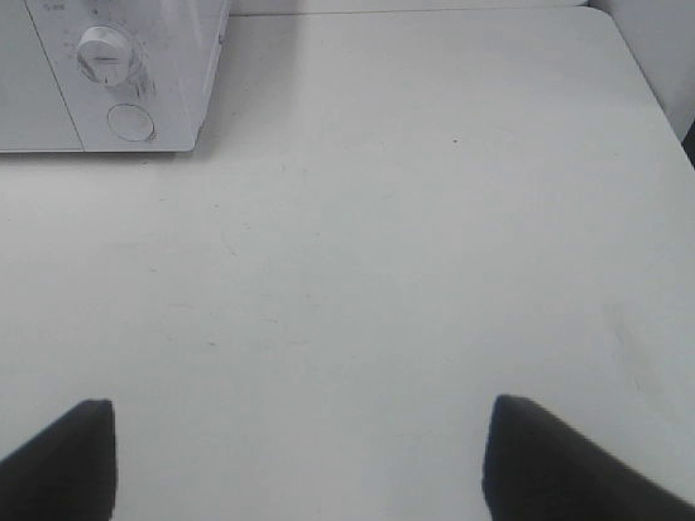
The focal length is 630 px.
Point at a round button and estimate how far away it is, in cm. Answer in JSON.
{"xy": [130, 123], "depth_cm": 50.1}
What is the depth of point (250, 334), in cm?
42.2
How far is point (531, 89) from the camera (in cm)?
58.5
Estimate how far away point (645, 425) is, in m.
0.371
